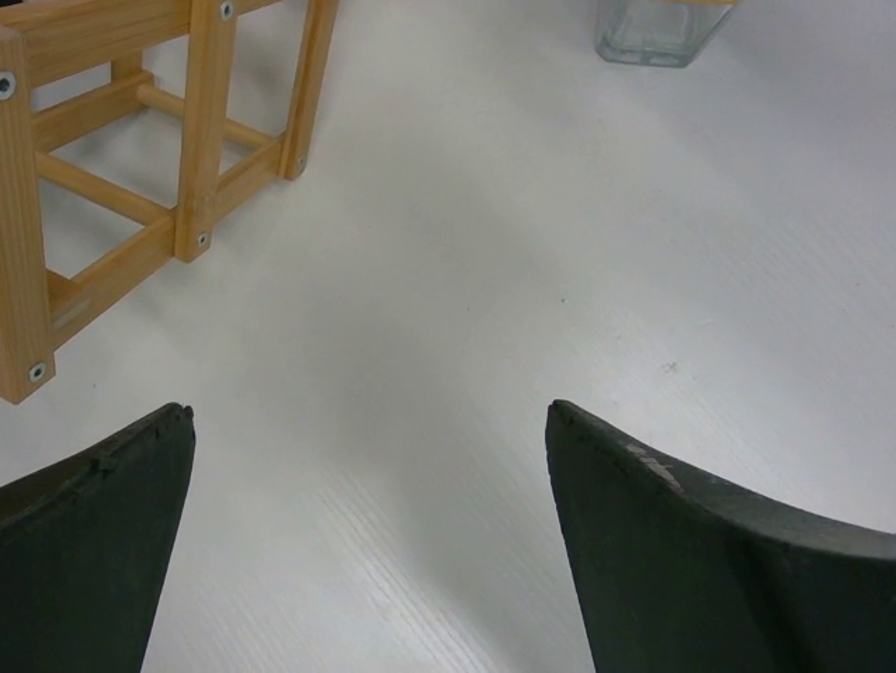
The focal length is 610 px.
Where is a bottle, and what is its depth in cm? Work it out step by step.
Position in the image: (656, 33)
Endpoints: (598, 33), (714, 33)
Size in the image = 714 - 598 = 116 px
Real size ≈ 6.3 cm
Distance = focal length * real size / size in the image = 610 * 6.3 / 116 = 33.1 cm
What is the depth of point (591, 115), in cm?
37.0
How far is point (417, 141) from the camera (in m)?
0.377
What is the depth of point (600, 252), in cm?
35.9
